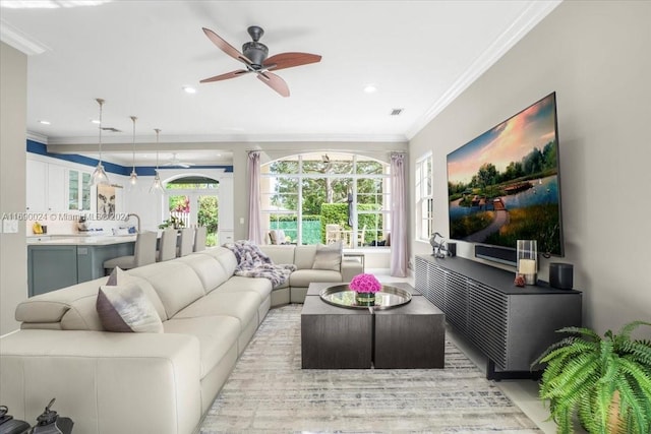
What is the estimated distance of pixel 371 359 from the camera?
250 cm

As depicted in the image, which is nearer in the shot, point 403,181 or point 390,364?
point 390,364

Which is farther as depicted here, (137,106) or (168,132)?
(168,132)

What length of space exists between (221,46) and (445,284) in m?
2.91

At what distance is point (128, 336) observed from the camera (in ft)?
5.33

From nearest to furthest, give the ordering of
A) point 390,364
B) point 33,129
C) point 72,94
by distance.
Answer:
1. point 390,364
2. point 72,94
3. point 33,129

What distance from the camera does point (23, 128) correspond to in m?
2.94

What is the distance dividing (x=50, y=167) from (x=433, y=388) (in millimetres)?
7806

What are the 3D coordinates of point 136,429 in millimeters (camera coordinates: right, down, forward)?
(-833, 939, 1422)

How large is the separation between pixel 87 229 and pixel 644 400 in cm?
881

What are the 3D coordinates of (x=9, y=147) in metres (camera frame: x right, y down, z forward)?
(-2.72, -0.60, 2.77)

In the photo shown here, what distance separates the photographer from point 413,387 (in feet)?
7.14

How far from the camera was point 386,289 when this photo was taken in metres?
3.26

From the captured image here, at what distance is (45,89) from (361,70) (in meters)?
3.96

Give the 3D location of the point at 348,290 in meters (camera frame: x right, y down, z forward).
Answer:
(0.24, 0.76, 3.33)

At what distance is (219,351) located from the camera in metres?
1.99

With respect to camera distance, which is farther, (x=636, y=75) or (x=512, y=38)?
(x=512, y=38)

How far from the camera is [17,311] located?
5.67 feet

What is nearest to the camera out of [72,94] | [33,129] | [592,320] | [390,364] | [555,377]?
[555,377]

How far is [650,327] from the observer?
1.66 metres

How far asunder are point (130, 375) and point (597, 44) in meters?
3.13

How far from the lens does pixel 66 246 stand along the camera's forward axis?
414cm

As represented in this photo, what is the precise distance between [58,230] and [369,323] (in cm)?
726
